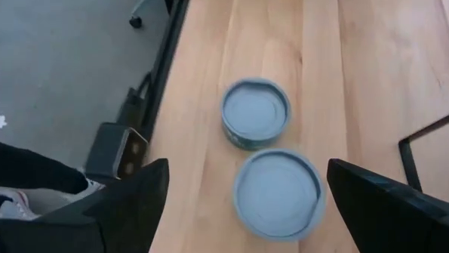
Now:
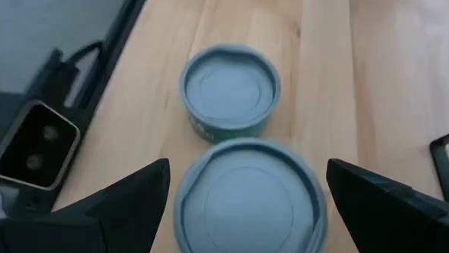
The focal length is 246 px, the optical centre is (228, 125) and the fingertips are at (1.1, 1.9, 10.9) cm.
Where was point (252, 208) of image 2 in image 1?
[278, 192]
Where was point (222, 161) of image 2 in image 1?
[258, 164]
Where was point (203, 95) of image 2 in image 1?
[236, 115]
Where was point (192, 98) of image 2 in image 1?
[229, 118]
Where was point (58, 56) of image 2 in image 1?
[132, 92]
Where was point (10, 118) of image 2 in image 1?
[118, 141]
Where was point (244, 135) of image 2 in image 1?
[267, 144]
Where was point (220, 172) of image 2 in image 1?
[257, 171]
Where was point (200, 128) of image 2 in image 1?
[235, 139]
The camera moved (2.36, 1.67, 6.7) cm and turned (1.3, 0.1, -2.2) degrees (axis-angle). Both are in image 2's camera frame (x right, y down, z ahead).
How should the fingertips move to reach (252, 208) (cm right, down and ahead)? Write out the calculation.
In image 1: (278, 192)
Lens distortion: small
With the camera's turn undone = (278, 192) rotated by (-1.3, -0.1, 2.2) degrees = (275, 200)
Disparity in x = 275 − 252 = 23 px
Pixels from centre = 275 − 228 = 47 px
Depth = (focal length × move right − pixels from centre × move ahead) ÷ disparity = (246 × 2.36 − 47 × 6.7) ÷ 23 = (580.56 − 314.9) ÷ 23 = 265.66 ÷ 23 = 11.6 cm
Right of the camera = (x − centre x) × depth ÷ focal length = (252 − 228) × 11.6 ÷ 246 = 1.1 cm
Down from the camera = (y − centre y) × depth ÷ focal length = (208 − 125) × 11.6 ÷ 246 = 3.9 cm
From the fingertips = (right, down, depth) − fingertips = (1.1, 3.9, 11.6) − (1.1, 1.9, 10.9) = (0.0, 2.0, 0.7) cm
Between the fingers? no
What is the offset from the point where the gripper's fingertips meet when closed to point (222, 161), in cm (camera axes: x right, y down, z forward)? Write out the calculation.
In image 1: (258, 164)
Lens distortion: small
With the camera's turn undone = (258, 164) rotated by (-1.3, -0.1, 2.2) degrees = (256, 171)
Disparity in x = 256 − 222 = 34 px
Pixels from centre = 256 − 228 = 28 px
Depth = (focal length × move right − pixels from centre × move ahead) ÷ disparity = (246 × 2.36 − 28 × 6.7) ÷ 34 = (580.56 − 187.6) ÷ 34 = 392.96 ÷ 34 = 11.6 cm
Right of the camera = (x − centre x) × depth ÷ focal length = (222 − 228) × 11.6 ÷ 246 = -0.3 cm
Down from the camera = (y − centre y) × depth ÷ focal length = (161 − 125) × 11.6 ÷ 246 = 1.7 cm
From the fingertips = (right, down, depth) − fingertips = (-0.3, 1.7, 11.6) − (1.1, 1.9, 10.9) = (-1.4, -0.2, 0.7) cm
Between the fingers? maybe
